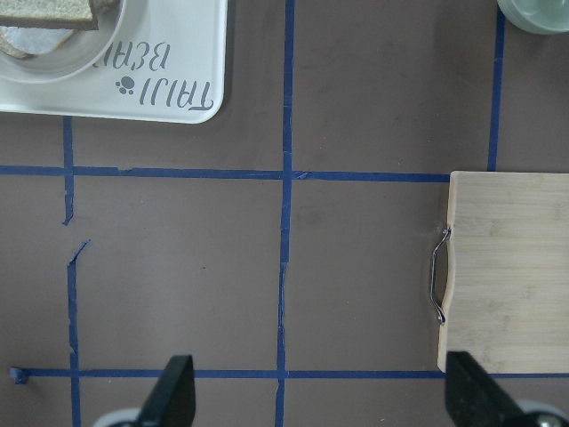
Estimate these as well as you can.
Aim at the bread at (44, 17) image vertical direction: Up.
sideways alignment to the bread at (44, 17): Left: 9.5 inches.
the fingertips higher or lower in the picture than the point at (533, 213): Lower.
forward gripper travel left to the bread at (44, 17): 9.8 inches.
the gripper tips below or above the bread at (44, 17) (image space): Below.
